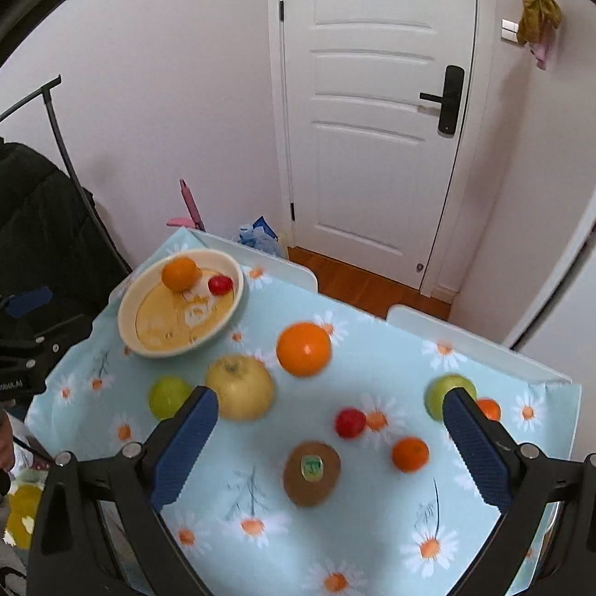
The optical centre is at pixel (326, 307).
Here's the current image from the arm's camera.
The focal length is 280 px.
> What are the camera-frame x, y, z coordinates of the green apple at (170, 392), in cm? The axes are x forward, y left, z up.
(24.7, 16.0, -8.1)
